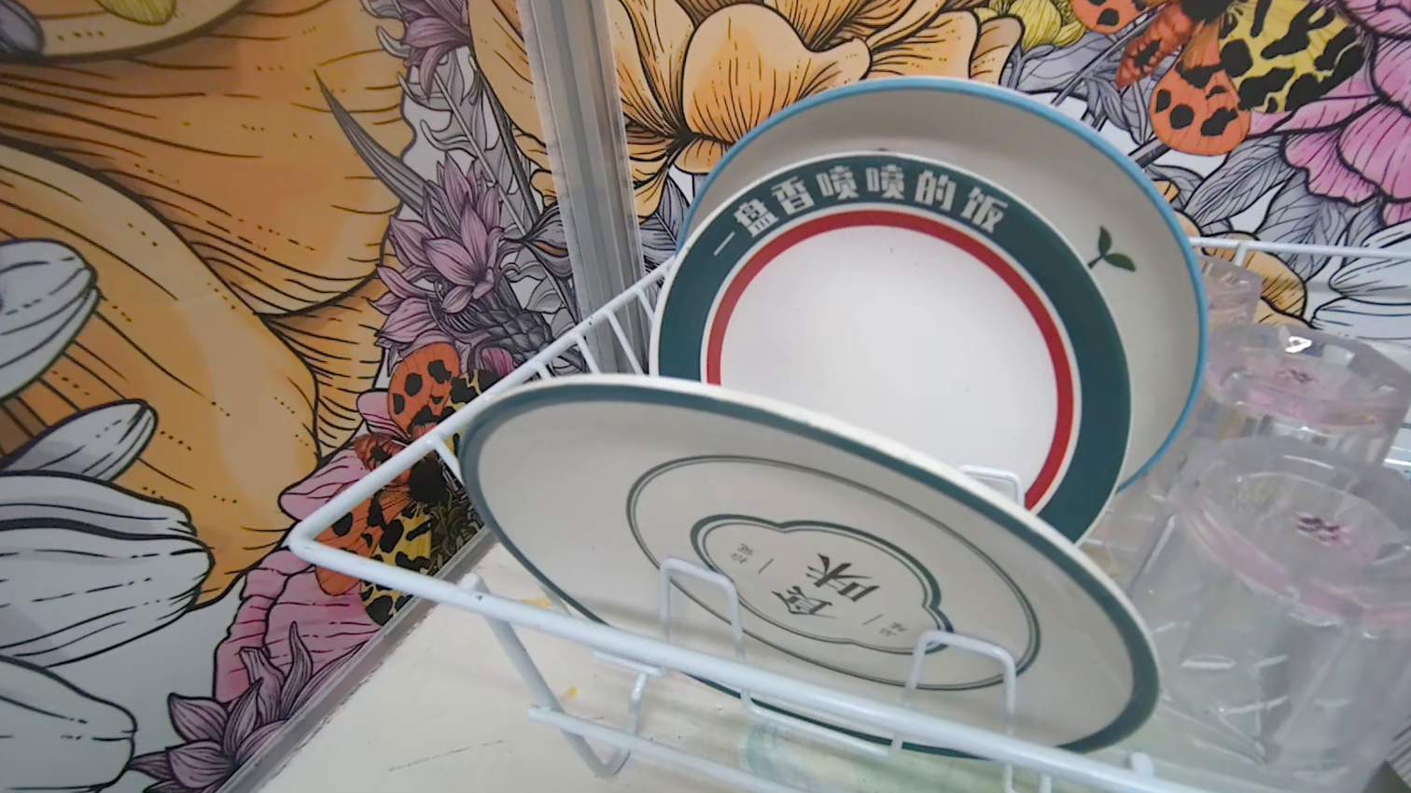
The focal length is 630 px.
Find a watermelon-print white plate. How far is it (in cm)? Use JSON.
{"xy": [873, 291], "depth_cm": 22.1}
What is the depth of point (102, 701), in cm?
23.0
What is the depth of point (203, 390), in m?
0.247
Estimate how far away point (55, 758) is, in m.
0.220
